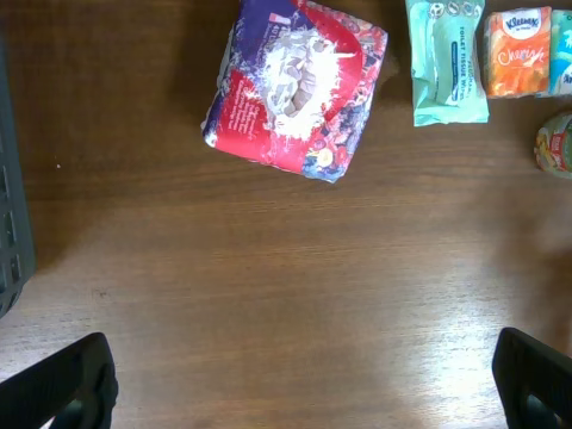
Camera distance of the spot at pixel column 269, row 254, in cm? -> Approx. 39.2 cm
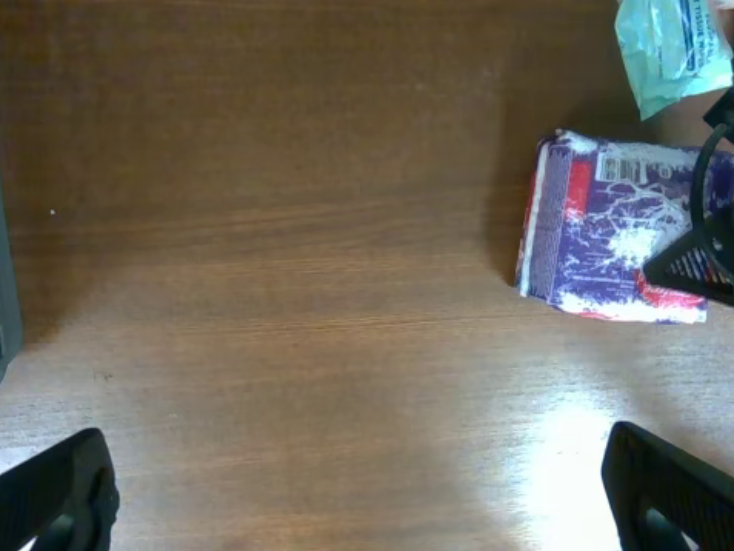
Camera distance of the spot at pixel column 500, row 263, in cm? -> Approx. 39.6 cm
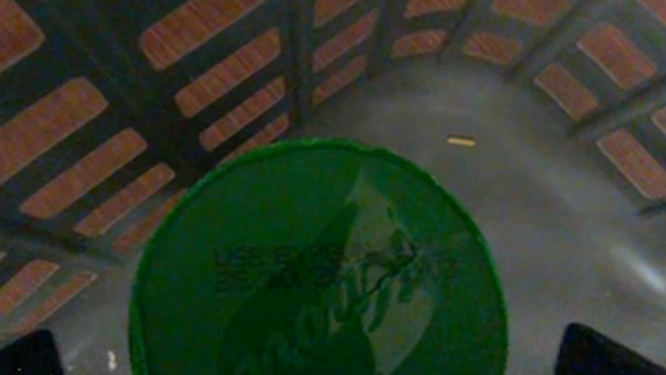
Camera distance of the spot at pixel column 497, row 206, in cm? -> Approx. 18.3 cm
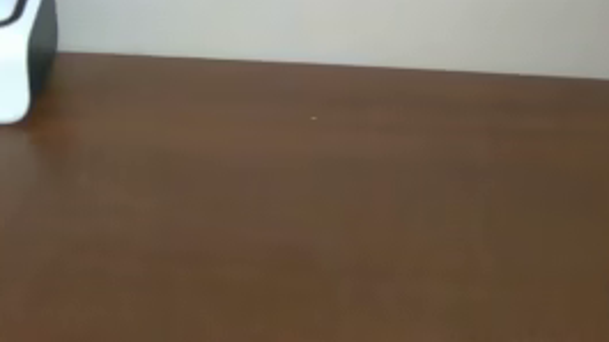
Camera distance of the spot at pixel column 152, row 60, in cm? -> Approx. 62.0 cm
